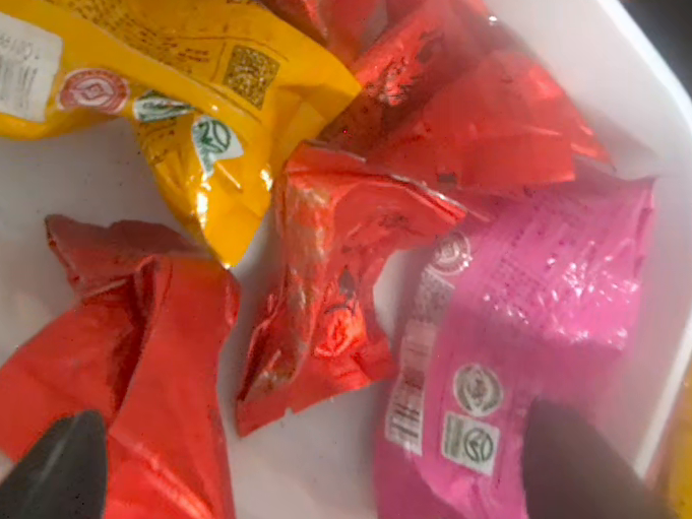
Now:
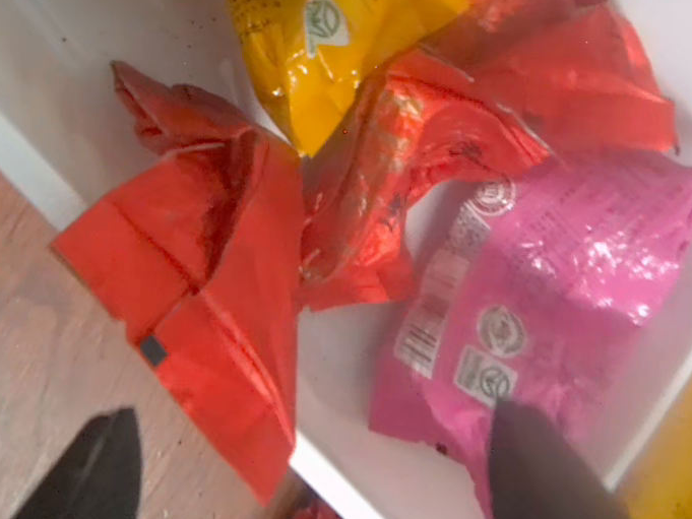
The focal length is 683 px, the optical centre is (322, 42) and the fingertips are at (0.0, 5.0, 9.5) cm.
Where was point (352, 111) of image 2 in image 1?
[271, 212]
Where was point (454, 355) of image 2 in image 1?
[438, 425]
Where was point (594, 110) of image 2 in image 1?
[499, 156]
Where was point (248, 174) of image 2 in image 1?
[152, 303]
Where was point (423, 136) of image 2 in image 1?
[338, 221]
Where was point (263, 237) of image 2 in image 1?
[172, 360]
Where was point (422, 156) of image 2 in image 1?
[353, 238]
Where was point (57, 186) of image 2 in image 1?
out of view
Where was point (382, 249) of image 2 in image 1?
[349, 333]
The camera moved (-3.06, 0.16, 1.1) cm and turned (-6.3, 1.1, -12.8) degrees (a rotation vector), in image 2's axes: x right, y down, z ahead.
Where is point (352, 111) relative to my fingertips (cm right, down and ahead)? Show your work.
In image 1: (271, 212)
Lens distortion: small
With the camera's turn undone = (271, 212) rotated by (6.3, -1.1, 12.8) degrees = (232, 118)
Shift in x = 232 - 352 = -120 px
Pixels from centre = 232 - 322 = -90 px
Depth = (focal length * move right - pixels from centre * move ahead) / shift = (683 * (-3.06) - (-90) * 1.1) / (-120) = (-2089.98 - (-99)) / (-120) = -1990.98 / (-120) = 16.6 cm
Right of the camera = (x - centre x) * depth / focal length = (352 - 322) * 16.6 / 683 = 0.7 cm
Down from the camera = (y - centre y) * depth / focal length = (111 - 42) * 16.6 / 683 = 1.7 cm
Offset = (right, down, depth) - fingertips = (0.7, 1.7, 16.6) - (0.0, 5.0, 9.5) = (0.7, -3.3, 7.1) cm
Between the fingers? no
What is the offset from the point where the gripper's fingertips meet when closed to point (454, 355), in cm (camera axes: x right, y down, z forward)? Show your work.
In image 1: (438, 425)
Lens distortion: small
With the camera's turn undone = (438, 425) rotated by (6.3, -1.1, 12.8) degrees = (344, 345)
Shift in x = 344 - 454 = -110 px
Pixels from centre = 344 - 322 = 22 px
Depth = (focal length * move right - pixels from centre * move ahead) / shift = (683 * (-3.06) - 22 * 1.1) / (-110) = (-2089.98 - 24.2) / (-110) = -2114.18 / (-110) = 19.2 cm
Right of the camera ≈ 3.7 cm
Down from the camera ≈ 8.3 cm
Offset = (right, down, depth) - fingertips = (3.7, 8.3, 19.2) - (0.0, 5.0, 9.5) = (3.7, 3.3, 9.7) cm
Between the fingers? no
